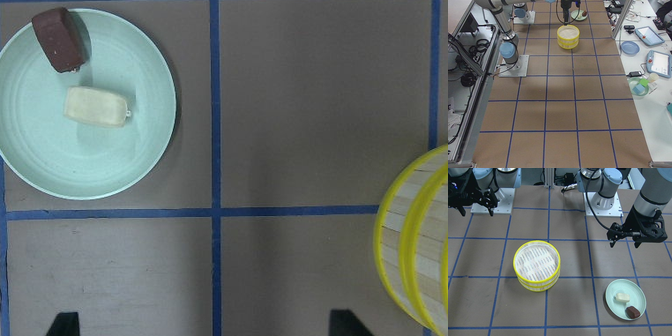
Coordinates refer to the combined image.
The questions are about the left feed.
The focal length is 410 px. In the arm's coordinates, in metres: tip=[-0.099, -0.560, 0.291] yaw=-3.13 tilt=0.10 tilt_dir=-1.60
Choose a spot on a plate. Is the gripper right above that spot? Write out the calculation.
Plate: at (89, 159)
Going straight down, the gripper lands at: (182, 222)
Gap right in the image ≈ -0.102 m
Gap up in the image ≈ 0.071 m
Image right, in the arm's axes = (cos(yaw), sin(yaw)) = (cos(-3.13), sin(-3.13)) = (-1.000, -0.012)
Image up, in the arm's axes = (-sin(yaw), cos(yaw)) = (0.012, -1.000)
Move = gap right × image right + gap up × image up = -0.102 × (-1.000, -0.012) + 0.071 × (0.012, -1.000) = (0.103, -0.070) m
Goal = tip + move = (-0.099, -0.560) + (0.103, -0.070) = (0.004, -0.630) m
Length of the move = √(0.103² + (-0.070)²) = 0.125 m
Lined up (within 0.02 m)? 0.125 ≥ 0.02, so no
